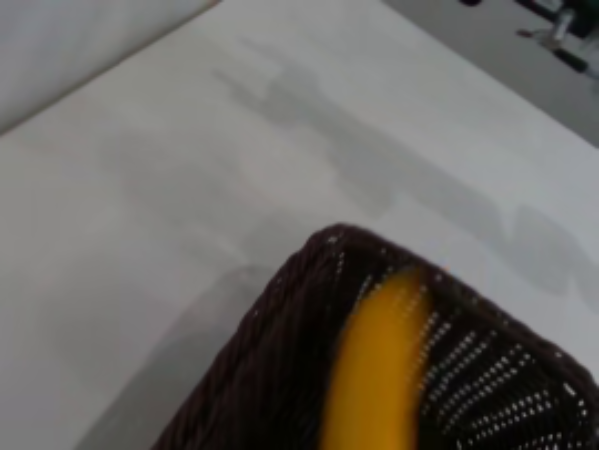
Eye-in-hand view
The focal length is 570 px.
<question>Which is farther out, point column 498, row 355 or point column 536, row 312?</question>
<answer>Point column 536, row 312</answer>
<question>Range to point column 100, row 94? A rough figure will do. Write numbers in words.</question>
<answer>Four hundred seventy-nine millimetres</answer>
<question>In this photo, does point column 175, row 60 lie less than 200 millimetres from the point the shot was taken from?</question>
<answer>No</answer>
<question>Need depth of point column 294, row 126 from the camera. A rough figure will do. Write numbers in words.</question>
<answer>Five hundred thirty-four millimetres</answer>
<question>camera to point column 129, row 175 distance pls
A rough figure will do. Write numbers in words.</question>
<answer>Four hundred forty-three millimetres</answer>
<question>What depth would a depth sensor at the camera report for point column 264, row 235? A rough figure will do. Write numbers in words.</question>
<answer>Four hundred fifty-three millimetres</answer>
